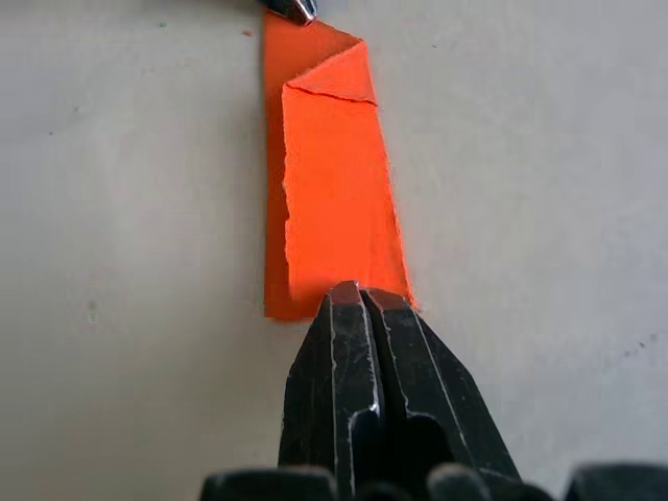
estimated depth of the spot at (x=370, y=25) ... 15.4cm
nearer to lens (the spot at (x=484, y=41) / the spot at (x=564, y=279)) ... The spot at (x=564, y=279)
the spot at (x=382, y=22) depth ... 15.5cm
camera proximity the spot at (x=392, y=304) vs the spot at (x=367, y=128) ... The spot at (x=392, y=304)
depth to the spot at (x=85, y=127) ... 14.3cm
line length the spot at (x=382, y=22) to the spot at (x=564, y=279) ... 11.4cm
